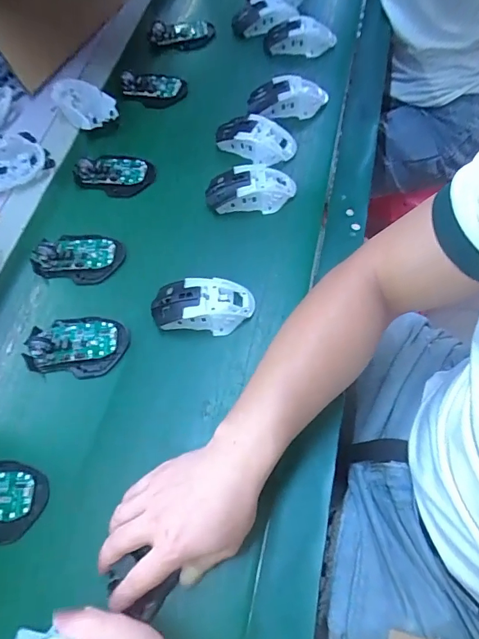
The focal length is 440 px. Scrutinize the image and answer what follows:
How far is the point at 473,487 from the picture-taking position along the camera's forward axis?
0.379 meters

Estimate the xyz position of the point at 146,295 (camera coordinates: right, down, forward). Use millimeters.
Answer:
(-116, -31, 550)

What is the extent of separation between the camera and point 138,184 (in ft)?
2.026

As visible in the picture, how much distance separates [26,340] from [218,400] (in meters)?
0.236

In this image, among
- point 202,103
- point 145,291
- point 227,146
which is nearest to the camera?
point 145,291

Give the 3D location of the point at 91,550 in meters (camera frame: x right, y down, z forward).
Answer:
(-0.136, 0.214, 0.407)

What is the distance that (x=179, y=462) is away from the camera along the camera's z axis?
0.383m

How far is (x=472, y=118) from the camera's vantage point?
0.748 metres

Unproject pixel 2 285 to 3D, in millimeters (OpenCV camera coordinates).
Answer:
(-305, -44, 567)

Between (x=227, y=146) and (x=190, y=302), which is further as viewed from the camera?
(x=227, y=146)

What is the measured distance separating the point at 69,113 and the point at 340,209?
43.4cm

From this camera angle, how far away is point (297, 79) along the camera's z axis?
635mm

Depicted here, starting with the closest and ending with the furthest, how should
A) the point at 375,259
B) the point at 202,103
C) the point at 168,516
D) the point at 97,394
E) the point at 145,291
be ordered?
the point at 168,516 → the point at 375,259 → the point at 97,394 → the point at 145,291 → the point at 202,103

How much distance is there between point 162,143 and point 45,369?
1.281 feet

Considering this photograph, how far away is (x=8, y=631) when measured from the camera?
0.376 metres

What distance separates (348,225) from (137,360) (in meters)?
0.308

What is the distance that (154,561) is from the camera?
1.135 feet

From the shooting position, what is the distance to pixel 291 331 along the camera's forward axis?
1.364 ft

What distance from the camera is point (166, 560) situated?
340mm

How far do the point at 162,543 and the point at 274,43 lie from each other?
0.715 m

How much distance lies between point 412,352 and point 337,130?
1.104 feet

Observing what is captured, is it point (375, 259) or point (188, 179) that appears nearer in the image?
point (375, 259)

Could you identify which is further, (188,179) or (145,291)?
(188,179)
